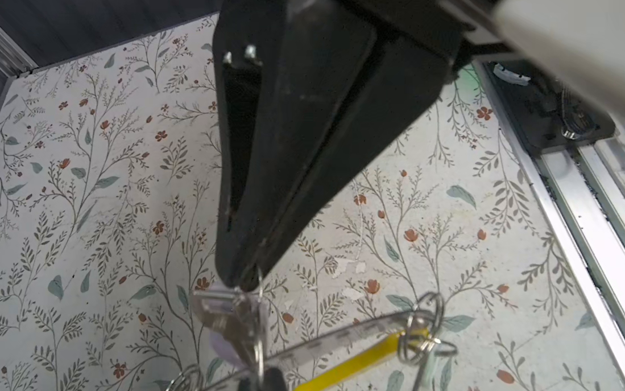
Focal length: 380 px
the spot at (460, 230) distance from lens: 36.4 cm.
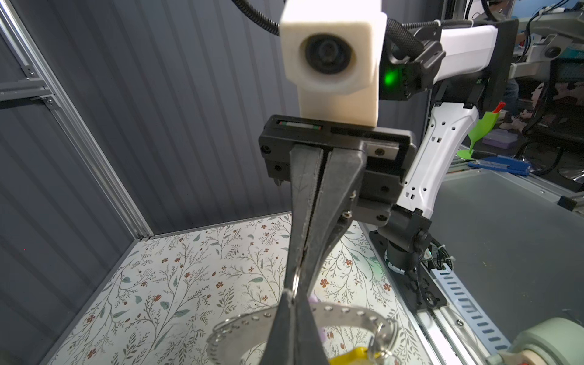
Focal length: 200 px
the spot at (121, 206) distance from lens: 66.8 cm.
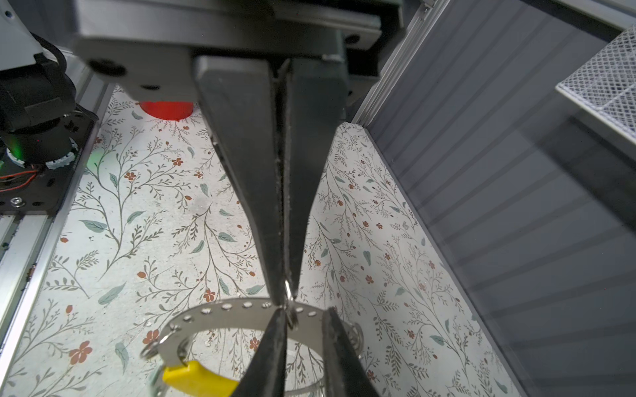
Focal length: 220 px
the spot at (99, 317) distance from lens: 26.0 cm.
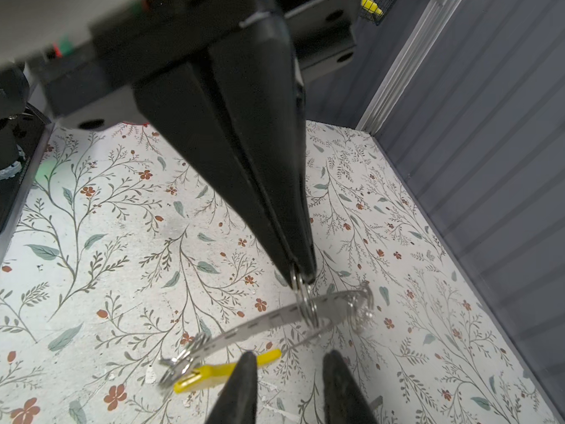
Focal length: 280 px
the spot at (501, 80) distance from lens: 54.3 cm.
